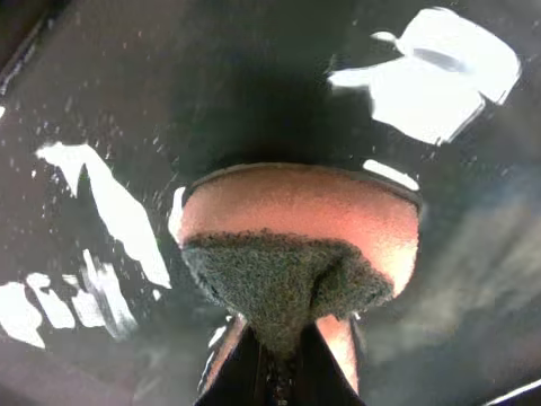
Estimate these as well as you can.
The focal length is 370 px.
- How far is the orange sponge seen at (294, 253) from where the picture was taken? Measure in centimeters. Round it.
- 8 cm.
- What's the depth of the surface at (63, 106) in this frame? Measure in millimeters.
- 84 mm.
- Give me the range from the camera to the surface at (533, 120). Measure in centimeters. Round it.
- 8 cm.
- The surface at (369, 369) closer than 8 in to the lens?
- Yes.
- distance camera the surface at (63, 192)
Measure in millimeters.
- 94 mm.
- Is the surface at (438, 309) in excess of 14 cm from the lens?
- No.
